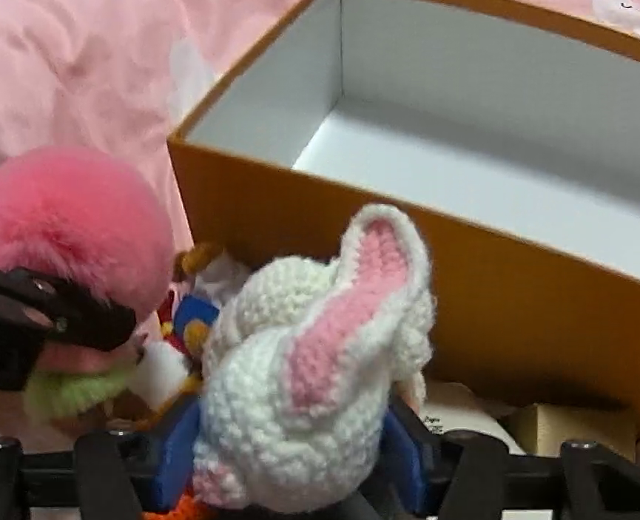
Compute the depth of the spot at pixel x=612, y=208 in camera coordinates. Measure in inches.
14.0 in
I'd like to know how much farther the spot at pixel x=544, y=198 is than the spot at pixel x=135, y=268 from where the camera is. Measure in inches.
8.1 in
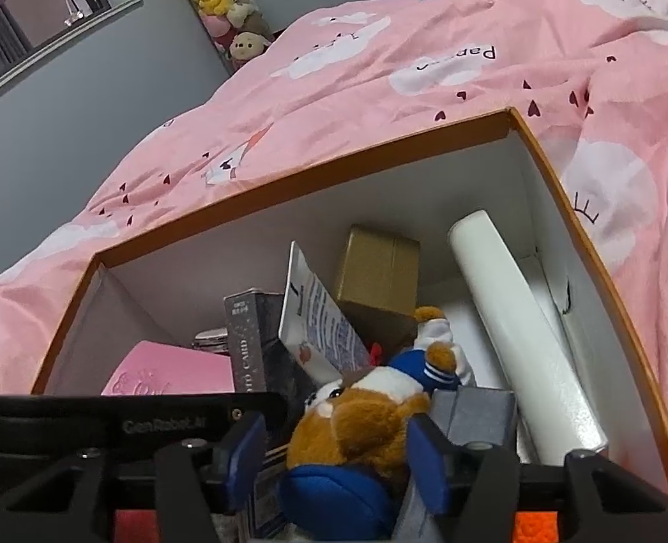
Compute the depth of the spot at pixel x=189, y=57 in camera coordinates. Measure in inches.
77.5 in
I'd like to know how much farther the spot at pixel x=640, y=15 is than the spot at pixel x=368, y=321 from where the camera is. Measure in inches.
8.3 in
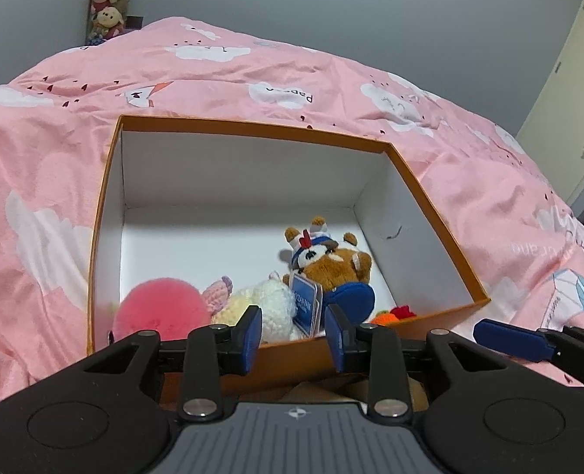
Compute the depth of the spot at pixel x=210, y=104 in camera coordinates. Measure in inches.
20.1 in
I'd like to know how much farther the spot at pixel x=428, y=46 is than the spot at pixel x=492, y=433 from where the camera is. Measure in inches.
67.9 in
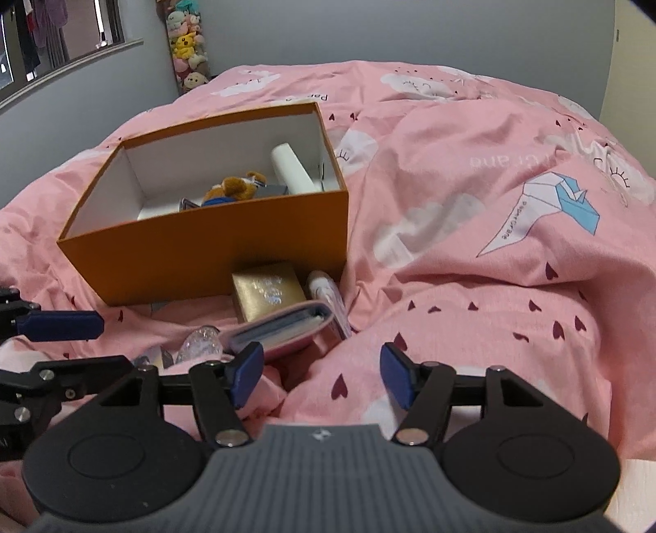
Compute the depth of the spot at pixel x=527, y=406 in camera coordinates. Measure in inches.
2.7 in
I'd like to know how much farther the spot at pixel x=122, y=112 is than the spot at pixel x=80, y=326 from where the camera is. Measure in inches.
50.6 in
